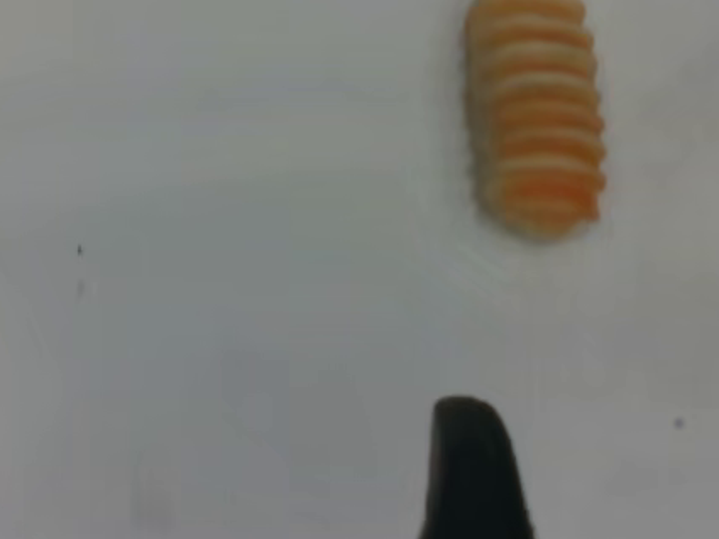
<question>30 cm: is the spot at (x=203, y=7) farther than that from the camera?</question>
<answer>yes</answer>
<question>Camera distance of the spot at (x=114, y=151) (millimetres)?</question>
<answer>That's 536 mm.</answer>
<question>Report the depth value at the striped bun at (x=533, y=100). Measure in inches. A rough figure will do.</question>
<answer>Somewhere near 20 in.</answer>
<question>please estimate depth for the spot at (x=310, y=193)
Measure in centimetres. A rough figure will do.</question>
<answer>Depth: 53 cm.</answer>
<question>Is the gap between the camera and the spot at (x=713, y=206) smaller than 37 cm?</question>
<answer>no</answer>
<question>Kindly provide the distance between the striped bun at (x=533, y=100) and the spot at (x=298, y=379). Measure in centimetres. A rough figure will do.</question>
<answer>approx 18 cm</answer>
